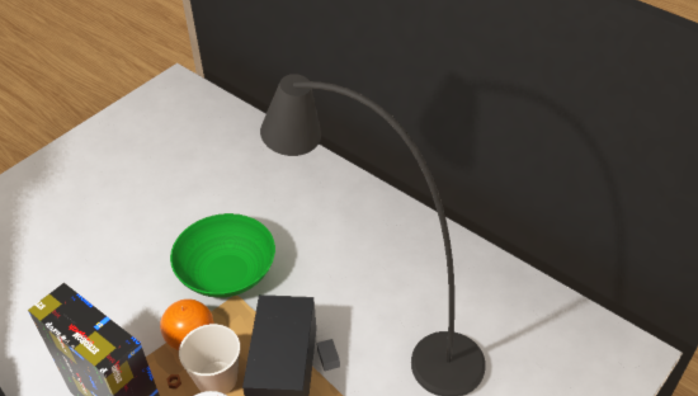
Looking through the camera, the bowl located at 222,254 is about 1.41 m away.
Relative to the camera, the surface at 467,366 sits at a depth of 1.24 m.
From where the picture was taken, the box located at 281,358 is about 1.17 m away.
